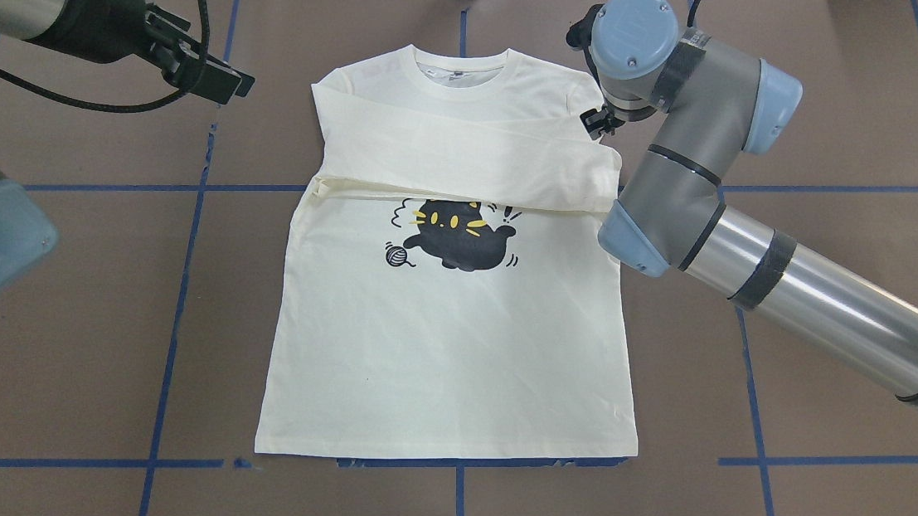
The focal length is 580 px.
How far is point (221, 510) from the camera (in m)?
0.732
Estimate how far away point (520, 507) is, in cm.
73.8
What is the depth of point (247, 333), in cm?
81.7
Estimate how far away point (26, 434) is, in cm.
76.1
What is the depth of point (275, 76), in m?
0.972
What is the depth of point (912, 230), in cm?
88.7
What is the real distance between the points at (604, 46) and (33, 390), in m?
0.850
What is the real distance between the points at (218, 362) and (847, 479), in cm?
85.2
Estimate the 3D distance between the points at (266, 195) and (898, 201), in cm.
97.5
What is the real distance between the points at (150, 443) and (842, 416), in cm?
92.5
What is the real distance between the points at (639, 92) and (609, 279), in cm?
34.4
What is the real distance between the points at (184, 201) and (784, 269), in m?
0.819
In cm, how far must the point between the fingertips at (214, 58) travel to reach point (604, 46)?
36.3
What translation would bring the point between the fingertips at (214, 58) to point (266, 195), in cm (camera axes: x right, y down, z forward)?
-7.7, 9.1, 34.7
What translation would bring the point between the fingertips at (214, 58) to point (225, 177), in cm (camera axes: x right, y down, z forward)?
-14.3, 6.2, 35.3
